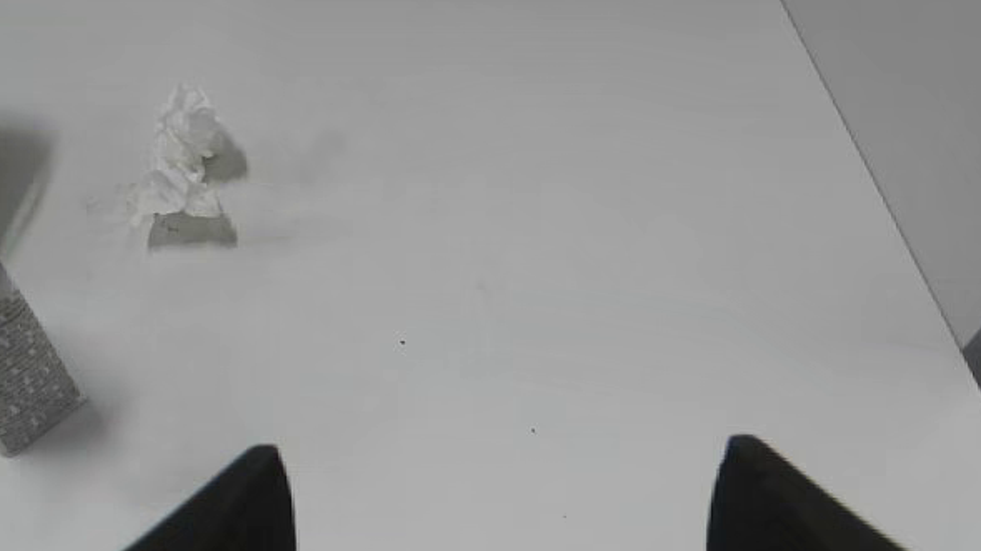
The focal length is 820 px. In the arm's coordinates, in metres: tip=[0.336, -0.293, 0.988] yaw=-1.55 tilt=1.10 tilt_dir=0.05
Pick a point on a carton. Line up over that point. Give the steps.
Carton: at (182, 165)
Where the gripper would land: below the picture
Gap right in the picture ≈ -0.186 m
Gap up in the picture ≈ 0.314 m
Picture right, in the arm's axes = (cos(yaw), sin(yaw)) = (cos(-1.55), sin(-1.55)) = (0.021, -1.000)
Picture up, in the arm's axes = (-sin(yaw), cos(yaw)) = (1.000, 0.021)
Move = gap right * picture right + gap up * picture up = -0.186 * (0.021, -1.000) + 0.314 * (1.000, 0.021) = (0.310, 0.193) m
New position = tip + move = (0.336, -0.293) + (0.310, 0.193) = (0.646, -0.100) m
Distance to move = sqrt(0.310^2 + 0.193^2) = 0.365 m
Lined up before moving (within 0.02 m)? 0.365 >= 0.02, so no
